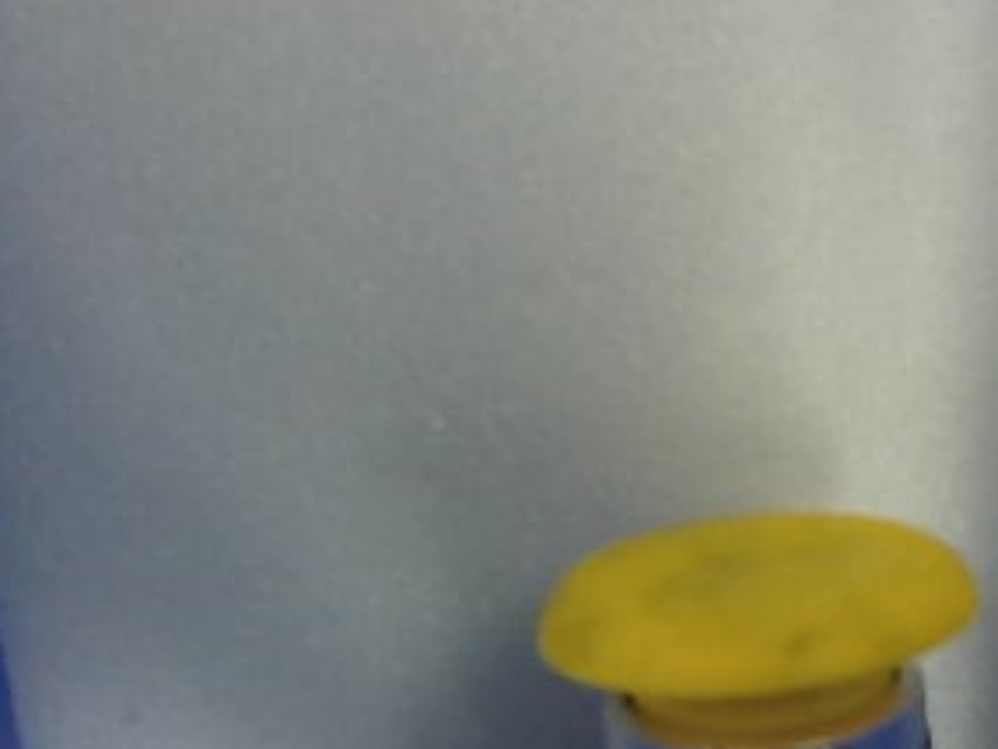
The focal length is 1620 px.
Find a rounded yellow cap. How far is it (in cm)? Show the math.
Pixel: (758, 628)
Edges: (541, 626), (961, 626)
Size in pixels = 961 - 541 = 420 px
Physical size ~ 3.9 cm
Distance from the camera = focal length * physical size / size in pixels = 1620 * 3.9 / 420 = 15.0 cm
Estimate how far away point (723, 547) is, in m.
0.16
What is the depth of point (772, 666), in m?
0.14
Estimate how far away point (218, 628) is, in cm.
17.7
